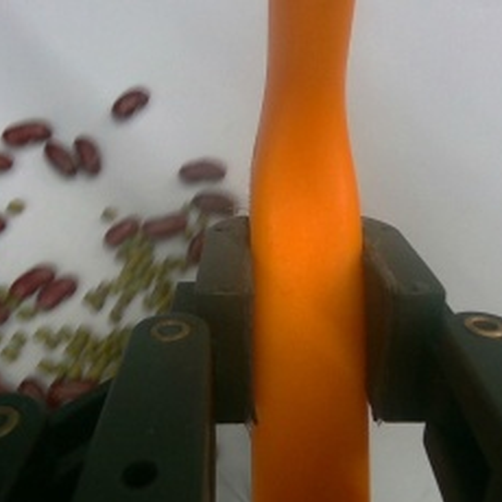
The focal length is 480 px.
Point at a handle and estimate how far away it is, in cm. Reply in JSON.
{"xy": [304, 164], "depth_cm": 7.6}
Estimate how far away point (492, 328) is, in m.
0.07
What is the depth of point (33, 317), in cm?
16.1
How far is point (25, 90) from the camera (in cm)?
17.9
